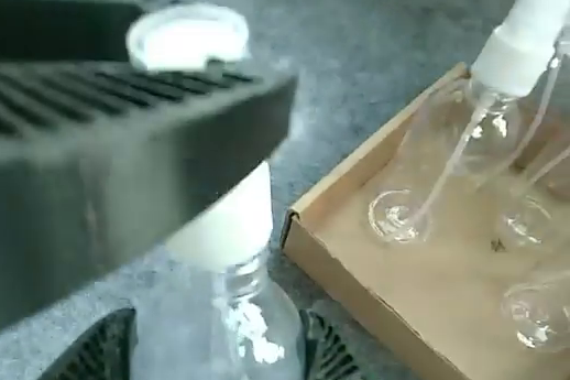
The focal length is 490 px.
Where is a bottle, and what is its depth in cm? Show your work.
Position in the image: (463, 134)
Edges: (451, 83), (517, 141)
Size in pixels = sqrt((517 - 451)^2 + (141 - 83)^2) = 88 px
True size: about 3.5 cm
Depth = focal length * true size / size in pixels = 490 * 3.5 / 88 = 19.5 cm
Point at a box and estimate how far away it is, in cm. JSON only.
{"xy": [427, 300], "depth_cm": 25.6}
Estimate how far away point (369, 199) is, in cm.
28.4
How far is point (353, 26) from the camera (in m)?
0.355
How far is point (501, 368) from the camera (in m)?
0.241
